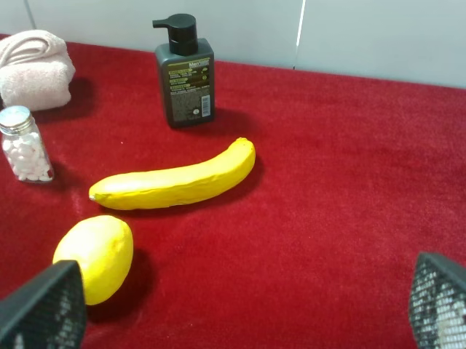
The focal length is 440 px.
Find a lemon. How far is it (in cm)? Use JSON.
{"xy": [99, 241], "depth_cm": 37.6}
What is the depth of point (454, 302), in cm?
10.0
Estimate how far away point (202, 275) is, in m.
0.42
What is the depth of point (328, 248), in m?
0.45
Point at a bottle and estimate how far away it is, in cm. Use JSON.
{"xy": [185, 59], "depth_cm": 49.0}
